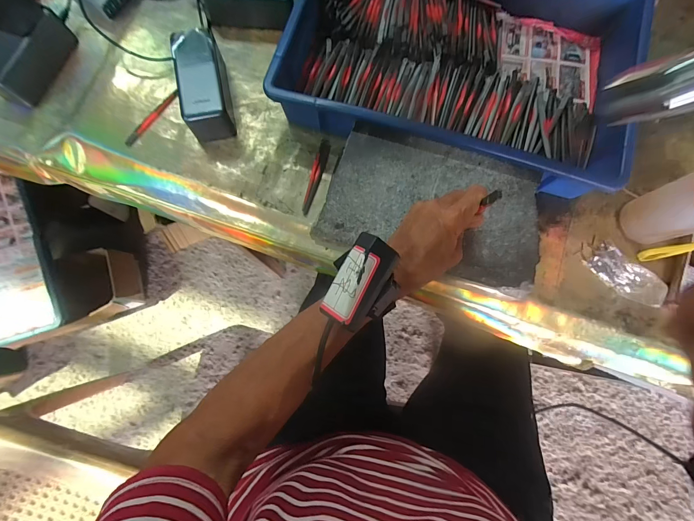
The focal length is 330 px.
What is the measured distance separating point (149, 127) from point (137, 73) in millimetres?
78

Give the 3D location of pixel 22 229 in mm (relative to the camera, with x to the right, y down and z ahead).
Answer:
(-764, -74, 766)

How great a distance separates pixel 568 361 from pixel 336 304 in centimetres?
36.2

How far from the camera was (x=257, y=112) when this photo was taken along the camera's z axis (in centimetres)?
44.6

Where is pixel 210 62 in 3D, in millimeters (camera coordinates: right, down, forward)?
(-171, -248, 409)

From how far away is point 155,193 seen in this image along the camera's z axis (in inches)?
17.25

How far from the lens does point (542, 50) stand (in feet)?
1.522

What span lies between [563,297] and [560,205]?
4.74 inches

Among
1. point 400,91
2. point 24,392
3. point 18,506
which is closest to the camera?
point 400,91

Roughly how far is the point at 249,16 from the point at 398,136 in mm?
289

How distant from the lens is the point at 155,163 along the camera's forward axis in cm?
42.9

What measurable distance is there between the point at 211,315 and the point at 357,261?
78.9cm

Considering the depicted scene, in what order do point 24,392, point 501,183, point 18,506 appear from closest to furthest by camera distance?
point 501,183
point 18,506
point 24,392

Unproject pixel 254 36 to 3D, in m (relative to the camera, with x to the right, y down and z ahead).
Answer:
(-0.133, -0.323, 0.469)

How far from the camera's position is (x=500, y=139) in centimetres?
40.4

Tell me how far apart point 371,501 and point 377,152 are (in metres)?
0.338

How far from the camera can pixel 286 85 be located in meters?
0.409

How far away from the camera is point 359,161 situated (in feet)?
1.238

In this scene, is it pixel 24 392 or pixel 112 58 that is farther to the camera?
pixel 24 392

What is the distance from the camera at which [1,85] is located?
0.416 metres

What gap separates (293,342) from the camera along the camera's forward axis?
0.269 meters

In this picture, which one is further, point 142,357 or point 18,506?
point 142,357

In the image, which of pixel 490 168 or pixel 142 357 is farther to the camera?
pixel 142 357
